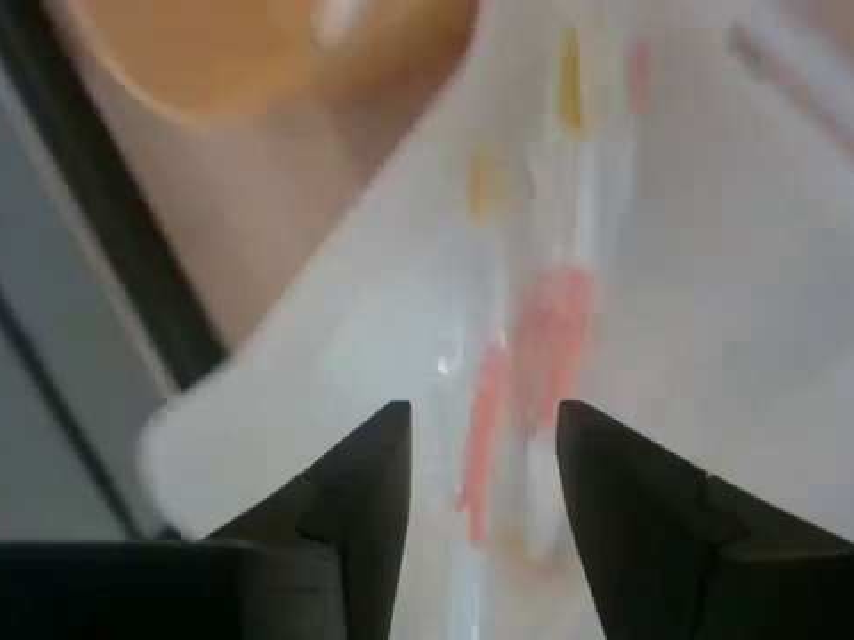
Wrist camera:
To be in line with the orange-pink toothbrush at (554, 329), the fingertips should slide 27 mm right.
